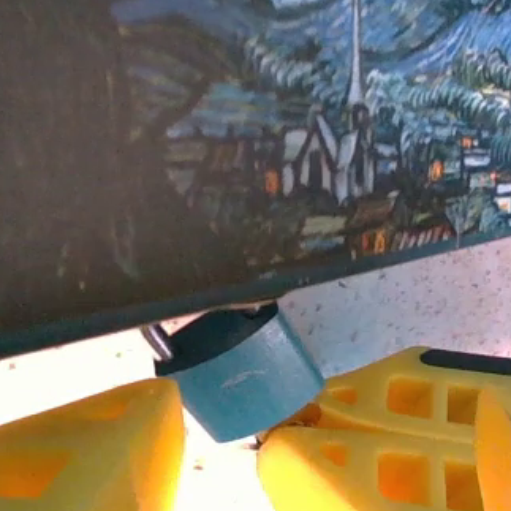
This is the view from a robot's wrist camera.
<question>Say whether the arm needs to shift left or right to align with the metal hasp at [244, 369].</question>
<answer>Left.</answer>
